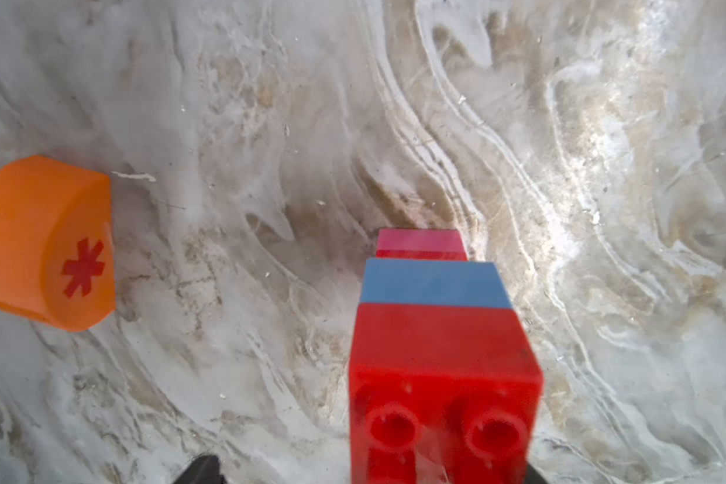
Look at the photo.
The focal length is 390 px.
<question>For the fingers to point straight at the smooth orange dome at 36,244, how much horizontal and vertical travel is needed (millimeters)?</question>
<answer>left by 113 millimetres, then up by 27 millimetres</answer>
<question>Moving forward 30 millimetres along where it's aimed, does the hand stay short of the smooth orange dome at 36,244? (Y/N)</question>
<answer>Y</answer>
